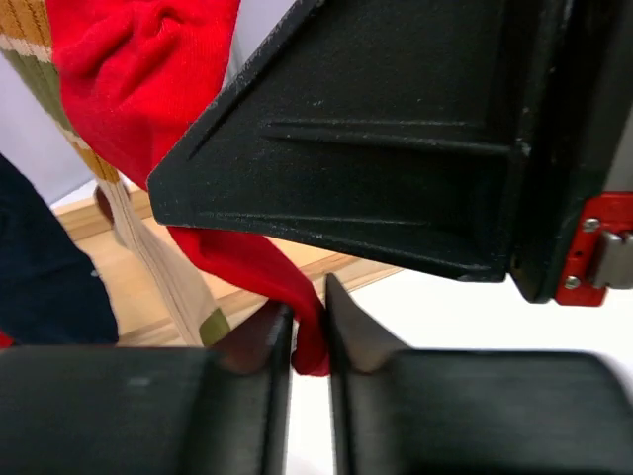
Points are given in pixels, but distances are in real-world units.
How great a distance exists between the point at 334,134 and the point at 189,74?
54mm

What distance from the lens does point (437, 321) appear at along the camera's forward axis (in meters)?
0.381

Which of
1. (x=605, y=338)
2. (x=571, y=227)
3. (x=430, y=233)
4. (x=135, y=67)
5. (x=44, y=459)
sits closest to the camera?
(x=44, y=459)

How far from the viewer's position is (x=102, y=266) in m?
0.461

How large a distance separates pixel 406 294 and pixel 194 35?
1.138 feet

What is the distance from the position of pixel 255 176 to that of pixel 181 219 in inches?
0.88

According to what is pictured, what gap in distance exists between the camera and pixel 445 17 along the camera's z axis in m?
0.063

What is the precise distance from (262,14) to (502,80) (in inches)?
26.60

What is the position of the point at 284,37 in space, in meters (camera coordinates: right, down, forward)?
(-0.006, -0.037, 0.070)

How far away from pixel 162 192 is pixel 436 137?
62 millimetres

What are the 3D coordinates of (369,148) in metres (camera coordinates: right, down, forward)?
(0.010, -0.017, 0.074)

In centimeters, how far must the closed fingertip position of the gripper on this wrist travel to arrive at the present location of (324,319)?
3.7

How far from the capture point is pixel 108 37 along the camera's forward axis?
103mm

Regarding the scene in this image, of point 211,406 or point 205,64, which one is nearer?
point 211,406

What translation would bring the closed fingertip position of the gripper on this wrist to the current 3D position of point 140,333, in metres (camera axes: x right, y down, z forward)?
(-0.153, 0.065, 0.192)

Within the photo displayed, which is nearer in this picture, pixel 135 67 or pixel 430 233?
pixel 430 233

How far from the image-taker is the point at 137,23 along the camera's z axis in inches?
3.95

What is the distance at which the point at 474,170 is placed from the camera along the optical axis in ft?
0.229

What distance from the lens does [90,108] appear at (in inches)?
4.27

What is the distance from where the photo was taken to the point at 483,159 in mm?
66

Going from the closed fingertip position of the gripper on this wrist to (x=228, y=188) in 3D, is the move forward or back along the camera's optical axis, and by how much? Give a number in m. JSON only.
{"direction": "back", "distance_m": 0.064}

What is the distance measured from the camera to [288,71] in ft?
0.239

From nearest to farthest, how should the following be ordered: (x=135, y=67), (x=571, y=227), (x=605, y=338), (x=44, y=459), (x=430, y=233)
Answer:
(x=44, y=459), (x=571, y=227), (x=430, y=233), (x=135, y=67), (x=605, y=338)

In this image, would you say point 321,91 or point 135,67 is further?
point 135,67

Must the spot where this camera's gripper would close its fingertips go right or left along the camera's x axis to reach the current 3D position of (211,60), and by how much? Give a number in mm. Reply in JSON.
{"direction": "left", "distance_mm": 26}

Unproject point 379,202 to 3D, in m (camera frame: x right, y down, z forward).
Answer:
(0.012, -0.007, 0.078)
